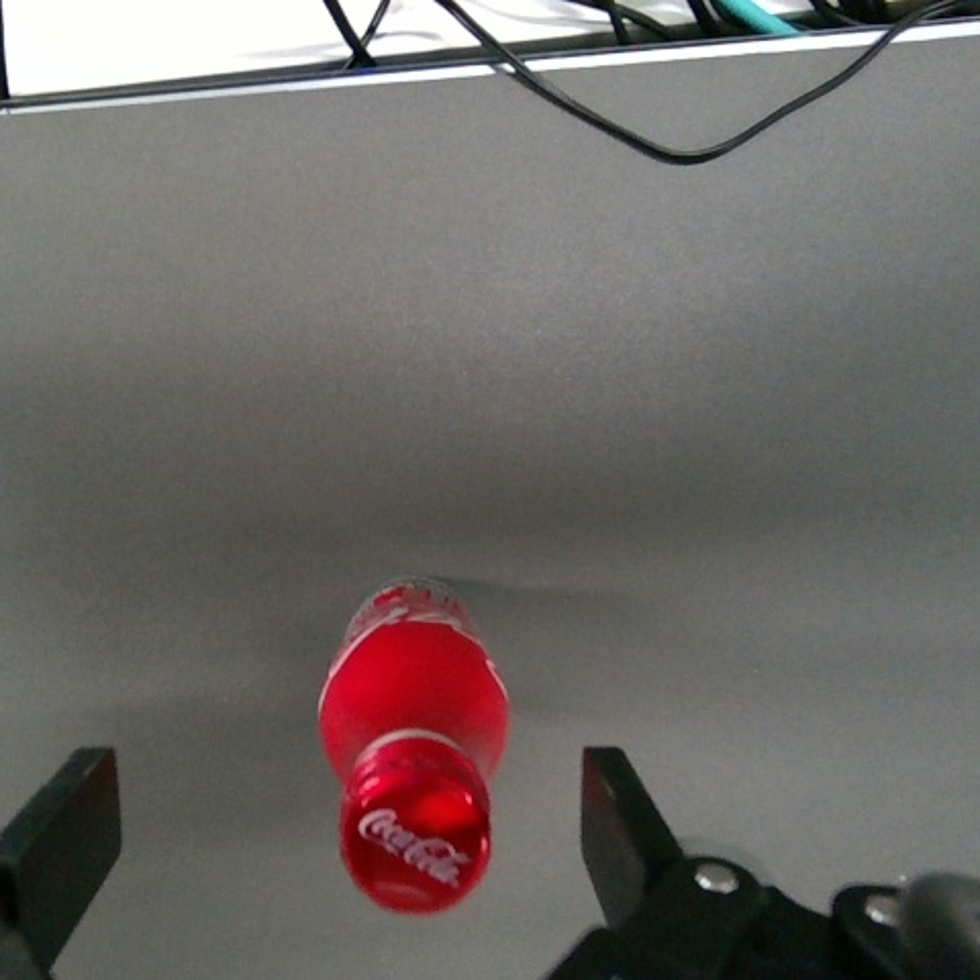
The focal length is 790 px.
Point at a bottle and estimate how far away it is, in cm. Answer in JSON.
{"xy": [415, 703], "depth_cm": 17.3}
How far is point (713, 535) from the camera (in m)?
0.317
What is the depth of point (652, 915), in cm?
8.9
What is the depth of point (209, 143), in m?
0.318
